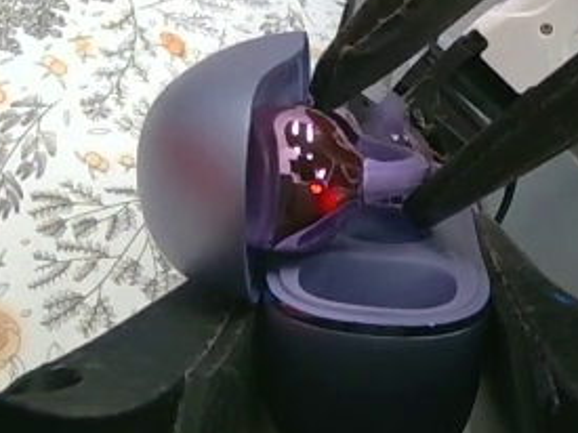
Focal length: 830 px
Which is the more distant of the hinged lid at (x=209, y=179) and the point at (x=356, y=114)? The point at (x=356, y=114)
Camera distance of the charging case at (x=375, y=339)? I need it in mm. 89 mm
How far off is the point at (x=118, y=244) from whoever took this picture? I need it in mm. 435 mm
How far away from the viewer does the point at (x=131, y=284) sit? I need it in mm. 425 mm
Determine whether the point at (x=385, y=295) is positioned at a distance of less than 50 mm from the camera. No
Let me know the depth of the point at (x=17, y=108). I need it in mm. 451 mm
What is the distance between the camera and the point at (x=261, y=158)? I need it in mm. 95 mm
